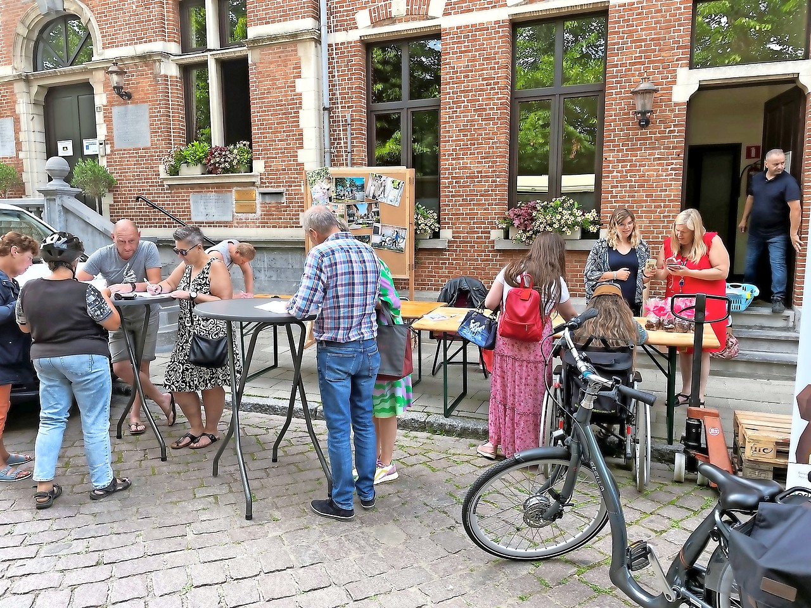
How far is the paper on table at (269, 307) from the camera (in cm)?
359.5
